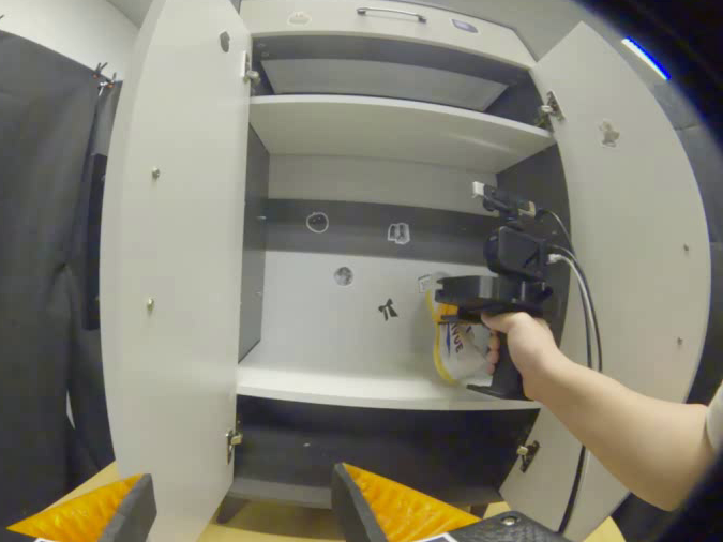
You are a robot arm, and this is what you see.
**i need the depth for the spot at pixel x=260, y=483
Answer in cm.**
41.1 centimetres

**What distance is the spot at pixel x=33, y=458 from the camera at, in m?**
0.495 metres

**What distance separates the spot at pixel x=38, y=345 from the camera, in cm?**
55.1 centimetres

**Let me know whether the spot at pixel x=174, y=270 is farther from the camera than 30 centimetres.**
no

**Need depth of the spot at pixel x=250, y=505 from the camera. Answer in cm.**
44.6 centimetres

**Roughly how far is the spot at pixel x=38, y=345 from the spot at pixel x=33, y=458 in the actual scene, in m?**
0.450 metres

